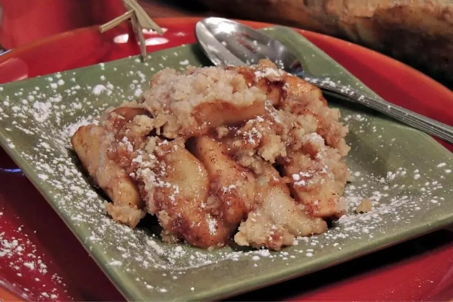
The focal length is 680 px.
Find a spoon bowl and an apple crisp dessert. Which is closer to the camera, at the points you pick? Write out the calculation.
Spoon bowl: at (244, 45), depth: about 36.9 cm
Apple crisp dessert: at (221, 157), depth: about 27.4 cm
Compare the depths: 27.4 < 36.9
Answer: apple crisp dessert
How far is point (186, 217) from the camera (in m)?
0.264
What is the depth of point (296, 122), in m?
0.295
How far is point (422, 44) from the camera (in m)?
0.373
